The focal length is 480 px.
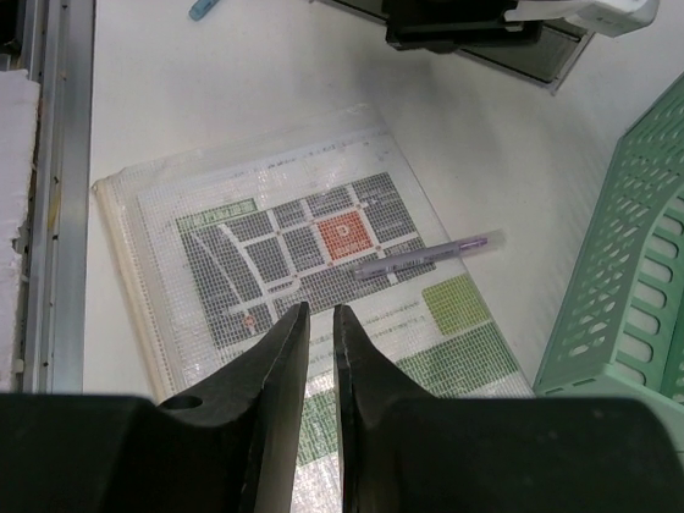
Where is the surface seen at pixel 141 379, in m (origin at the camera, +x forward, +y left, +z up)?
(0.311, 0.132, -0.081)

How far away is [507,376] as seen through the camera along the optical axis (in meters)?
0.330

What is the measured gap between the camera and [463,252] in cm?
36.9

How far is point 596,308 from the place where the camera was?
0.301 metres

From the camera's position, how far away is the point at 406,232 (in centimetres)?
37.1

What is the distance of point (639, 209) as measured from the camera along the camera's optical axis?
1.028 ft

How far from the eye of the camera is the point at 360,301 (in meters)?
0.344

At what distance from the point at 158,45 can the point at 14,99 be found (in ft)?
0.417

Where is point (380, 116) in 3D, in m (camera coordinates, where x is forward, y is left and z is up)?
(0.415, -0.033, 0.121)

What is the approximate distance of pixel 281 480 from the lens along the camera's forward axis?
0.092 metres

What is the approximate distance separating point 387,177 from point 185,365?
0.210 metres

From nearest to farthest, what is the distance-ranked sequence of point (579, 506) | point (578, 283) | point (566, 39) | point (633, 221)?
point (579, 506) → point (633, 221) → point (578, 283) → point (566, 39)

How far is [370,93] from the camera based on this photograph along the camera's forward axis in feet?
1.398

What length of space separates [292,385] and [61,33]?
1.553 feet

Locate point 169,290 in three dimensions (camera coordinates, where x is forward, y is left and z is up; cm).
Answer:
(33.5, 12.1, -2.4)

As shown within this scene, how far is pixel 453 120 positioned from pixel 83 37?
0.346 m

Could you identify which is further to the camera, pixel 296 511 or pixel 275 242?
pixel 275 242

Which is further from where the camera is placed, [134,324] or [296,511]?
[134,324]

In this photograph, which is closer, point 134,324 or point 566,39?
point 134,324

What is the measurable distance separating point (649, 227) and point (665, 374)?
12.3cm

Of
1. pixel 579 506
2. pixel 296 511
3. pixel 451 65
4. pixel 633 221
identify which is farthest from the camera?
pixel 451 65

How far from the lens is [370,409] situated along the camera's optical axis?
0.228 ft
